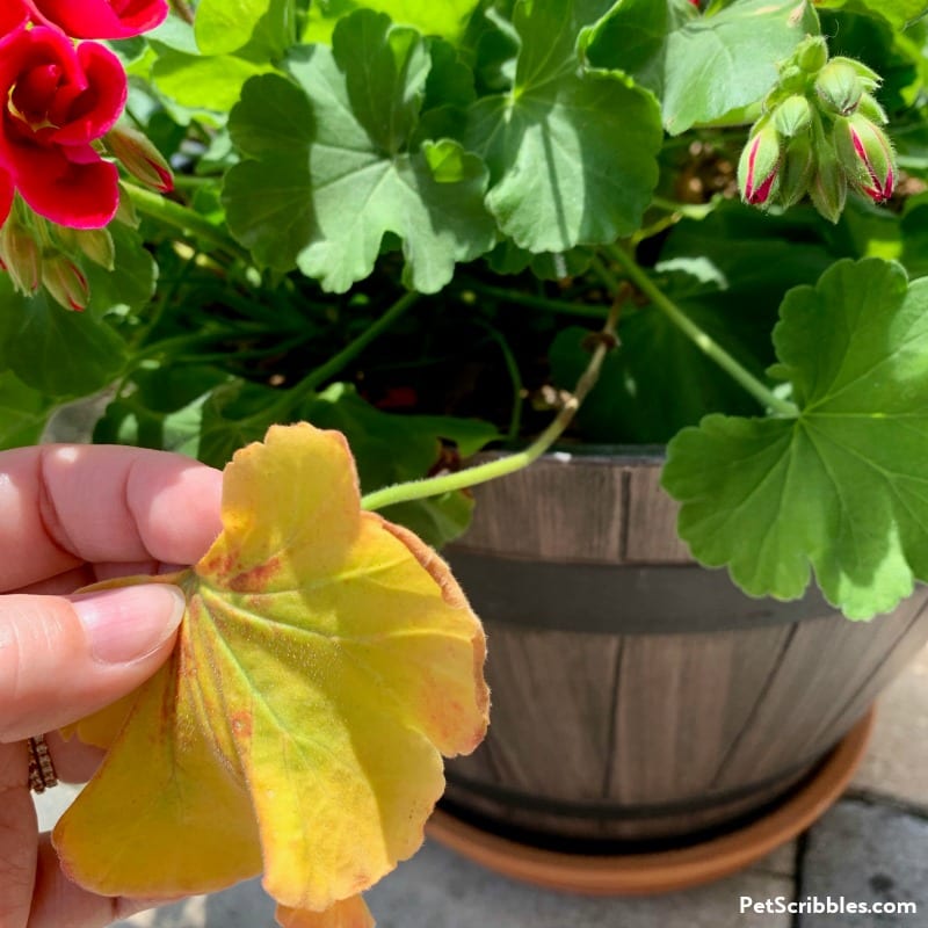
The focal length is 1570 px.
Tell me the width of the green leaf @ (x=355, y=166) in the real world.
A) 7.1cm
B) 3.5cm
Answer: A
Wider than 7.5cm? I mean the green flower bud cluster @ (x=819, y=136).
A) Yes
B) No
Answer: B
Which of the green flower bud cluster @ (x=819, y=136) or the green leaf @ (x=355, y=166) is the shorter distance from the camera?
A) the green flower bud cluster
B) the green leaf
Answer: A
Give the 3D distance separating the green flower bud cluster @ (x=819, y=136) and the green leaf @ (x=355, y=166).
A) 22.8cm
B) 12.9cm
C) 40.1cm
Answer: B
